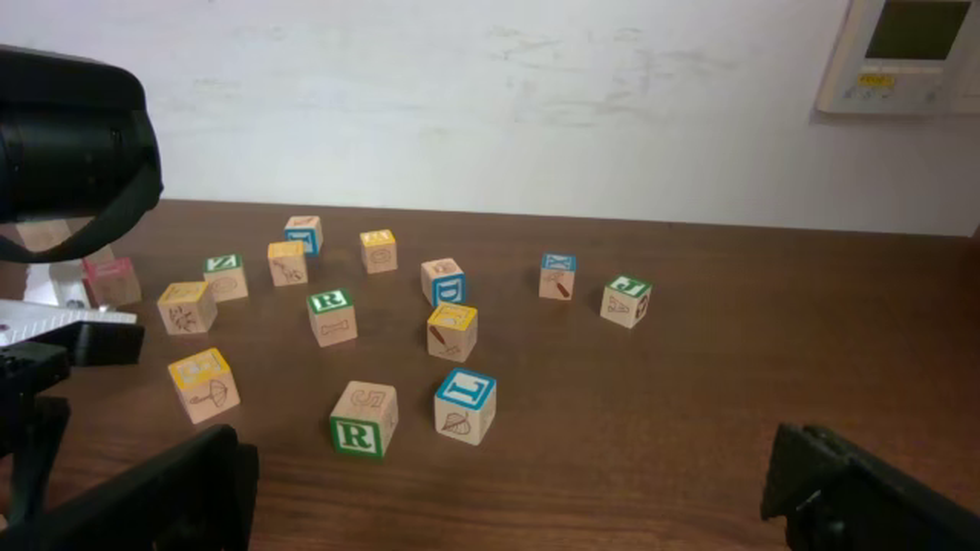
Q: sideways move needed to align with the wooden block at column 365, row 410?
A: Roughly 7.1cm to the left.
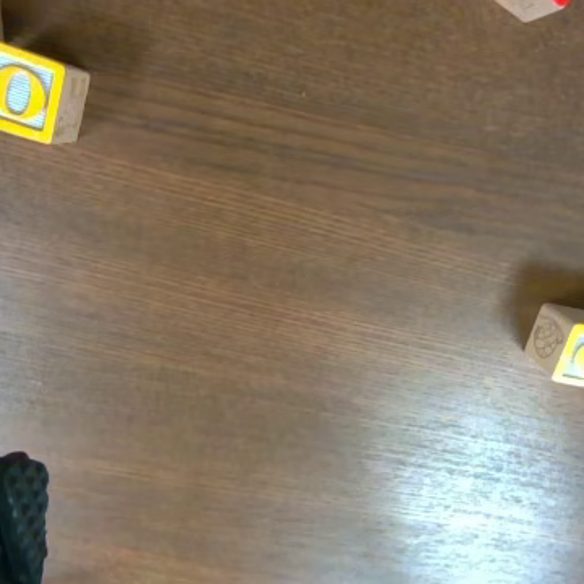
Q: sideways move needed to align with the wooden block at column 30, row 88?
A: Roughly 10.2cm to the left.
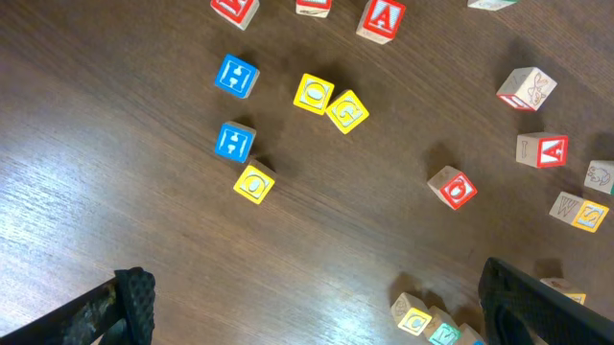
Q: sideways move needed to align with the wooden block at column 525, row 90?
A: Roughly 20.8cm to the right.
